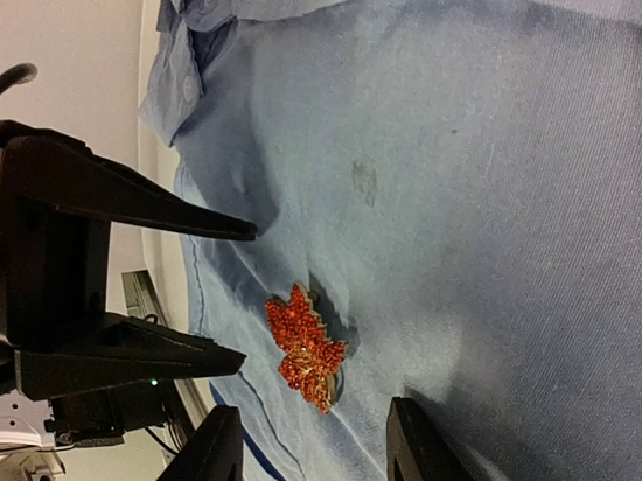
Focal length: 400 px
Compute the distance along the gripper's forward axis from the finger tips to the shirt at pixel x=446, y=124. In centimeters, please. Roughly 0.8 cm.
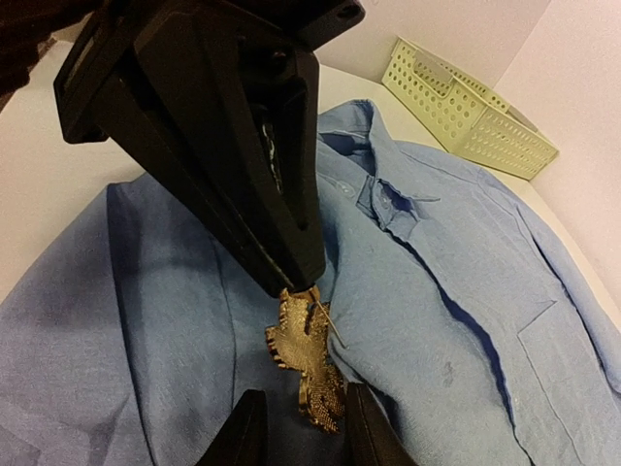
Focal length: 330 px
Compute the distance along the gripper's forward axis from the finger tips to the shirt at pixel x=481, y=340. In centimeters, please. Roughly 5.6 cm.
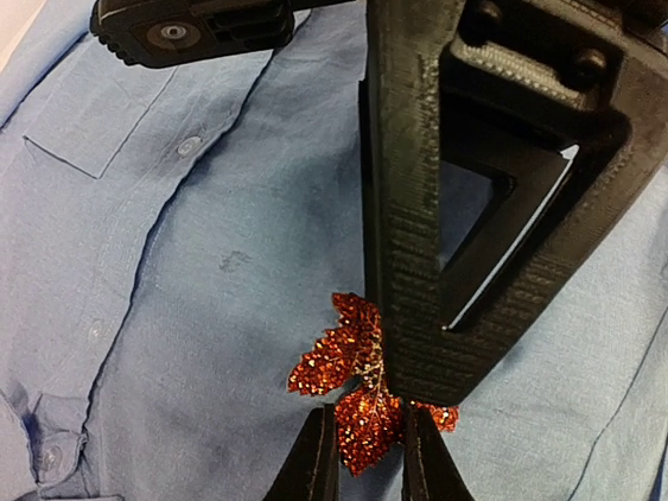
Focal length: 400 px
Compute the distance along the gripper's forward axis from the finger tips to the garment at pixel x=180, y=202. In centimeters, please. Roughly 7.7 cm.
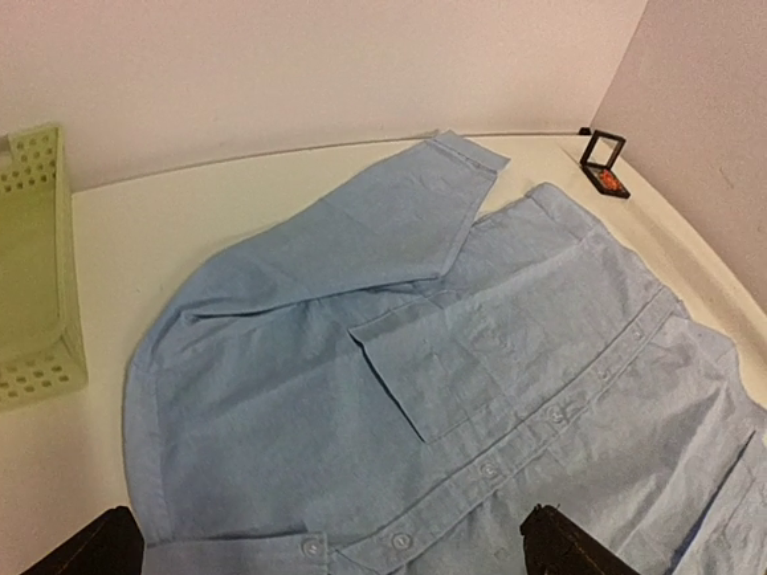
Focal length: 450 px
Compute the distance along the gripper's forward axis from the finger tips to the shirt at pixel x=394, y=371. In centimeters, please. Roughly 23.6 cm.
